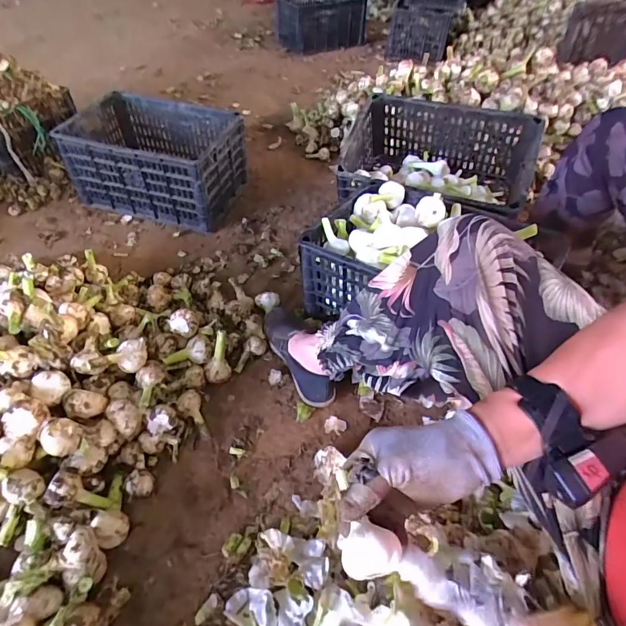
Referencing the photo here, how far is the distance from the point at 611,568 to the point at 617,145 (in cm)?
65.0

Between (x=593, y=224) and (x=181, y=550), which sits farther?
(x=593, y=224)

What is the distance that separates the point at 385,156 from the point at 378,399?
0.733 metres

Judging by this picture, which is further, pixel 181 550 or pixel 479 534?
pixel 181 550

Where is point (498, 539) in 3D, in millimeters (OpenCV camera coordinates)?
(251, 308, 567)

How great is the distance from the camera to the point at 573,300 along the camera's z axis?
0.449m

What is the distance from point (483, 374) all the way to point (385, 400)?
0.341 meters

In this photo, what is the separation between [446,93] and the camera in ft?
3.923

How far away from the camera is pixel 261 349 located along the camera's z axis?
871mm

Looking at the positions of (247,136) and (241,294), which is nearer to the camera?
(241,294)

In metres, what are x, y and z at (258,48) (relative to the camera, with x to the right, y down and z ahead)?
(-0.232, -1.112, 1.711)

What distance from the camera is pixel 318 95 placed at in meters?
1.613

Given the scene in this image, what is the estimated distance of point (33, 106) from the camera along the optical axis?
3.664 ft

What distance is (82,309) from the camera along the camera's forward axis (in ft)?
2.546

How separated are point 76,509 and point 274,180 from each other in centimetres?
101.6

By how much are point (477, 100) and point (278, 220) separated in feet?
2.125

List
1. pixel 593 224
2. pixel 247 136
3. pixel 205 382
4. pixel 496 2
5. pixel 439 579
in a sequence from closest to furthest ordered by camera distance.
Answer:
1. pixel 439 579
2. pixel 205 382
3. pixel 593 224
4. pixel 247 136
5. pixel 496 2

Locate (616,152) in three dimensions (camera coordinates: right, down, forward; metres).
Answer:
(0.506, -0.267, 0.692)

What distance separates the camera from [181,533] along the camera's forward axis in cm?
65.5

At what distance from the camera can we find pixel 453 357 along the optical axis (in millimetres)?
540

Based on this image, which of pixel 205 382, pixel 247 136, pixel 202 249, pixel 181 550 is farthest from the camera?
pixel 247 136

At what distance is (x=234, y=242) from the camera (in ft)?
3.706

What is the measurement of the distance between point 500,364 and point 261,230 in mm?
841
